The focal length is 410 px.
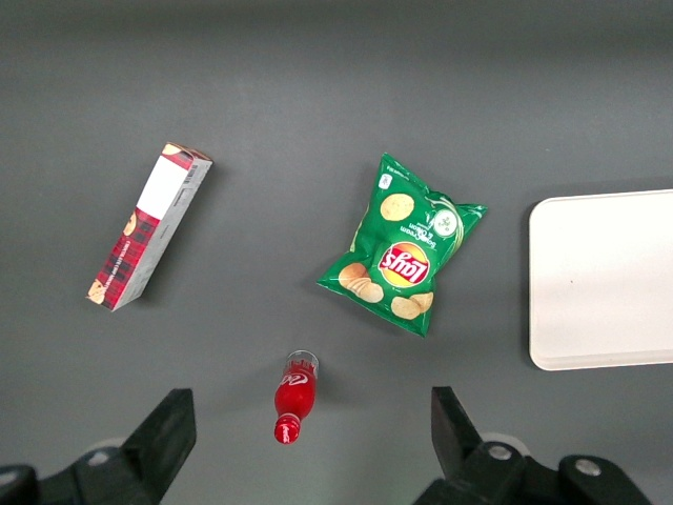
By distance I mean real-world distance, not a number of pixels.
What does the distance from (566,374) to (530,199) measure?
272 mm

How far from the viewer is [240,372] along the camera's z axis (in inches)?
24.43

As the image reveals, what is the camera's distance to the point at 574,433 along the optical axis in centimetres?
62.9

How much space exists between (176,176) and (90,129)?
0.182 meters

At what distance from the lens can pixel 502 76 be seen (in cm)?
56.0

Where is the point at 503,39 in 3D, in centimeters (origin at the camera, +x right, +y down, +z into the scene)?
(22.4, -29.9, 55.4)

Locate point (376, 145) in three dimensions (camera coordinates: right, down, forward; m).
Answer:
(0.053, -0.158, 0.573)

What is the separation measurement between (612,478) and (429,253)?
425mm

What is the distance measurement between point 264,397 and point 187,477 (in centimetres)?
18.7

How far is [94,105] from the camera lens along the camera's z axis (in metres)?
0.568

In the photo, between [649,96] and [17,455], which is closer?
[649,96]

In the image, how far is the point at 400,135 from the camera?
570mm

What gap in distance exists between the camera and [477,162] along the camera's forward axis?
0.575m

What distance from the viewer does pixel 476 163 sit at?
575mm

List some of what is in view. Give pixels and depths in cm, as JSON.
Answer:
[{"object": "chip bag", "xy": [403, 243], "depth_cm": 50.9}, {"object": "tray", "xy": [606, 280], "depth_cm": 59.2}, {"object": "bottle", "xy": [292, 397], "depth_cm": 47.4}, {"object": "red cookie box", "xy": [147, 226], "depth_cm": 51.0}]

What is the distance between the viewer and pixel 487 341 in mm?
611

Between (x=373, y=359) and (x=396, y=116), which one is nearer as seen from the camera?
(x=396, y=116)
